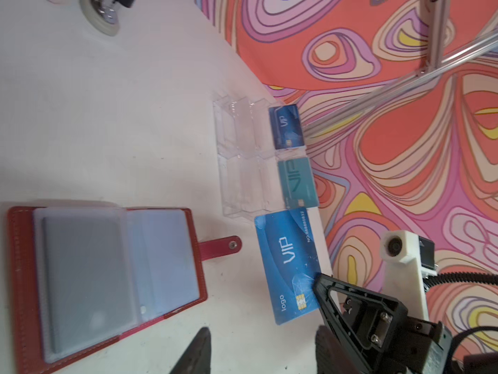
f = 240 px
**How far past the fingertips, in the pointing direction, is the red card holder @ [34, 367], in metres? Round it. Number only.**
0.02

**How much lateral travel brings the tool tip in line with the red card holder @ [34, 367], in metres? Round it.**
left: 0.14

**Tell me the sideways offset of the blue credit card @ [284, 229] relative to the end effector. (Unit: metres) Round it.**
right: 0.02

**Seen from my wrist camera, is the red card holder @ [34, 367] above or below my line, and how far, in metres? Round it.**
down: 0.06

**Does the TCP fall short of the blue credit card @ [284, 229] after 0.046 metres along its heading? Answer yes or no.**
yes

